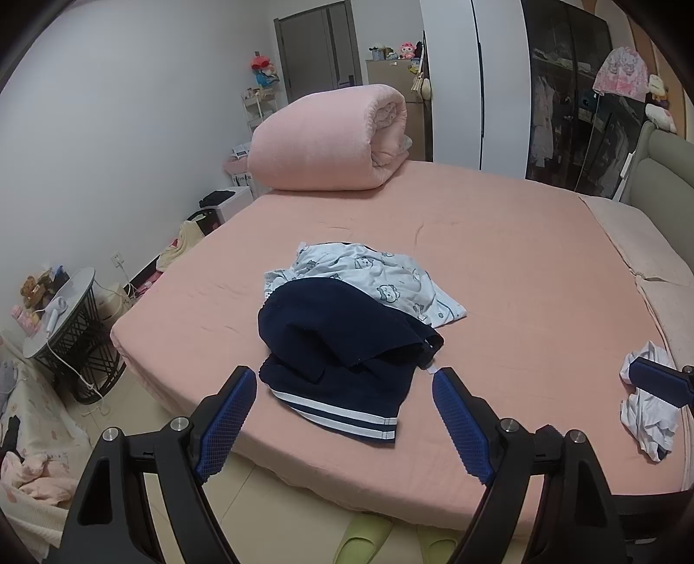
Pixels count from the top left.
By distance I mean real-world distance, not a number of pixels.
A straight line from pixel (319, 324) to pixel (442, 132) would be 2.017 metres long.
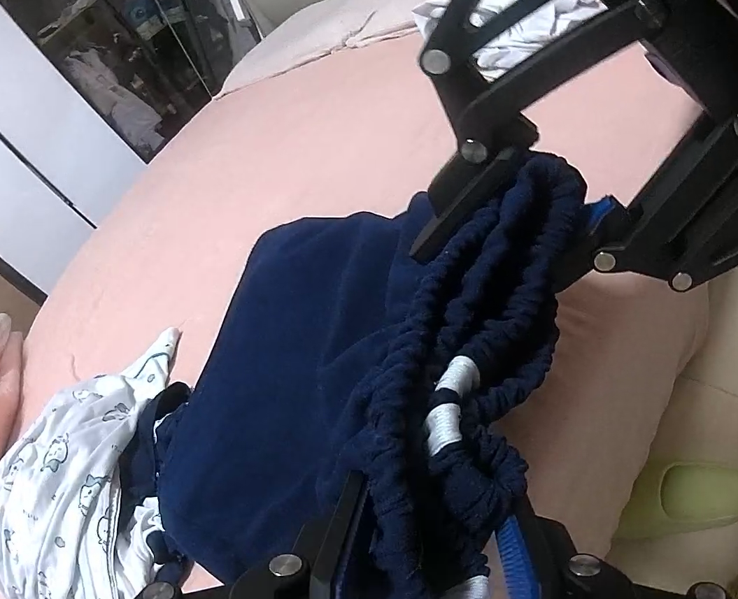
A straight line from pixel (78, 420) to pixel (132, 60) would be 1.982 metres long.
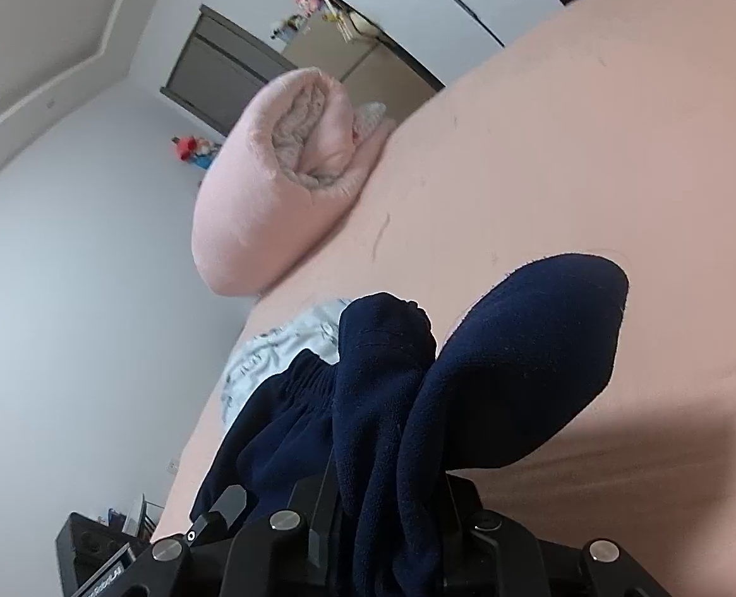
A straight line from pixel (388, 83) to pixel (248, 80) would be 1.118 metres long.
